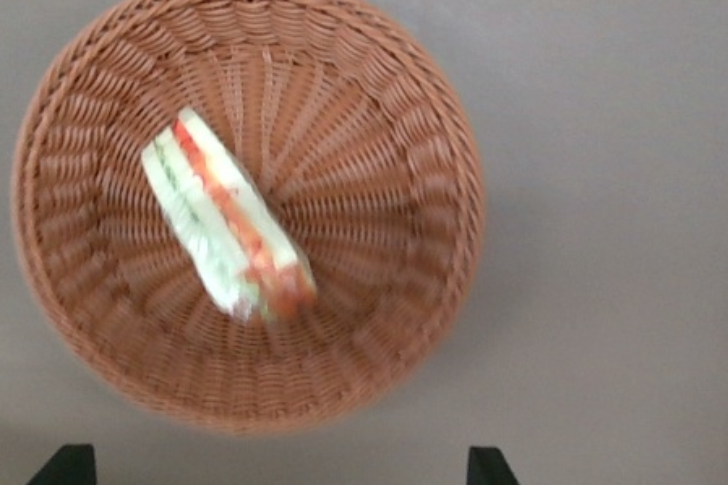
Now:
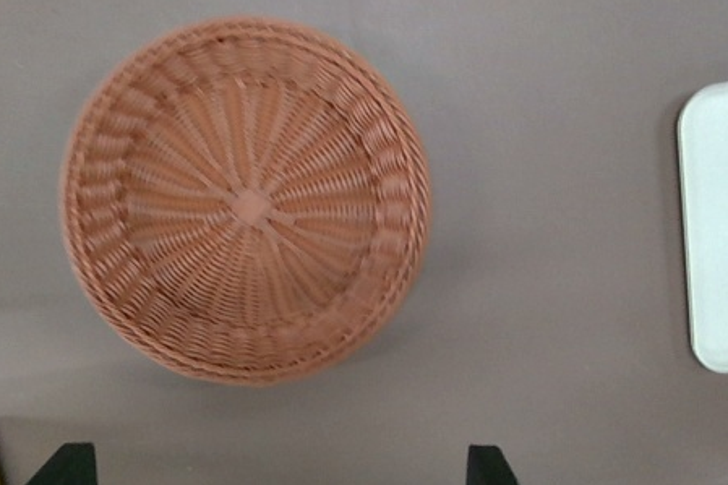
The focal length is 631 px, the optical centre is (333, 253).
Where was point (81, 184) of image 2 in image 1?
[43, 153]
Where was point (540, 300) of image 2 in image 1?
[583, 380]
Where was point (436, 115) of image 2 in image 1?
[505, 138]
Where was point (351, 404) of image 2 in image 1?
[335, 459]
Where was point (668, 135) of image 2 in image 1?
out of view
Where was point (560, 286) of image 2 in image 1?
[610, 367]
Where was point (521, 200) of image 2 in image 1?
[586, 258]
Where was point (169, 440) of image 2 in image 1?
[115, 463]
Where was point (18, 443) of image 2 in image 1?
out of view
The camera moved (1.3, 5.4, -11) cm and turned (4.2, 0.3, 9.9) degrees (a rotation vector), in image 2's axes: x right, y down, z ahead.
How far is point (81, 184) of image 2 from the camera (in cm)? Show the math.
Same point in image 1: (43, 153)
Lens distortion: small
Corrected for the turn = (43, 153) rotated by (-4.2, -0.3, -9.9) degrees = (32, 251)
Parallax in y = 251 − 184 = 67 px
Pixels from centre = 251 − 253 = -2 px
Depth = (focal length × move down − pixels from centre × move ahead) / parallax = (631 × 5.4 − (-2) × (-11)) / 67 = (3407.4 − 22) / 67 = 3385.4 / 67 = 50.5 cm
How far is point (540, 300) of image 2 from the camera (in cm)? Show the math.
Same point in image 1: (583, 380)
Lens distortion: small
Corrected for the turn = (583, 380) rotated by (-4.2, -0.3, -9.9) degrees = (605, 383)
Parallax in y = 383 − 300 = 83 px
Pixels from centre = 383 − 253 = 130 px
Depth = (focal length × move down − pixels from centre × move ahead) / parallax = (631 × 5.4 − 130 × (-11)) / 83 = (3407.4 − (-1430)) / 83 = 4837.4 / 83 = 58.3 cm
